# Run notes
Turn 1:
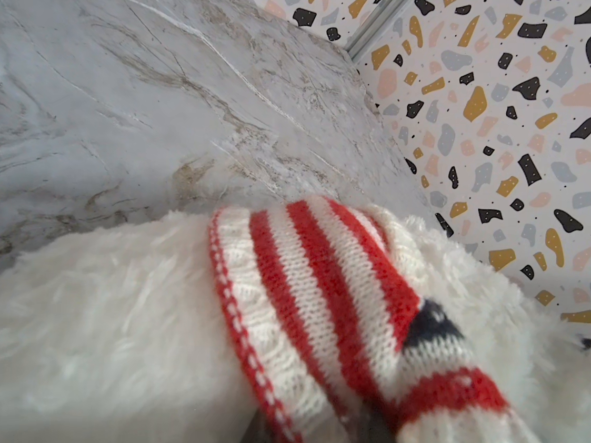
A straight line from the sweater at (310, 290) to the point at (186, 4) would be 0.507 meters long.
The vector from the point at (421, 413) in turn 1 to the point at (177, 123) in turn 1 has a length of 0.358 meters.
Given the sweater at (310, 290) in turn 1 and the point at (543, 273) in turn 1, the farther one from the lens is the point at (543, 273) in turn 1.
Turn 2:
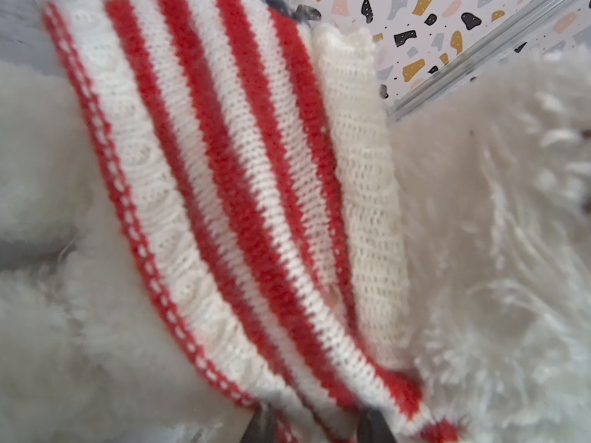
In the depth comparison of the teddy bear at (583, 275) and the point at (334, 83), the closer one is the teddy bear at (583, 275).
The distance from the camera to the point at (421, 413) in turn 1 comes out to 0.077 meters.
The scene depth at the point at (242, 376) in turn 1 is 0.094 meters.
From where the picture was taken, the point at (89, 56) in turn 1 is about 0.345 meters away.
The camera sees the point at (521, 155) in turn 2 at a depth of 0.069 meters.
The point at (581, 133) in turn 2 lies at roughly 0.064 meters from the camera.
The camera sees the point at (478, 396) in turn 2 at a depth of 0.079 meters.
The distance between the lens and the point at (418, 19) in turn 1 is 0.754 meters.
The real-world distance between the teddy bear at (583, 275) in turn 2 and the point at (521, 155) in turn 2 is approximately 0.024 meters.
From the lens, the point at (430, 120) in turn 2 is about 0.088 meters away.
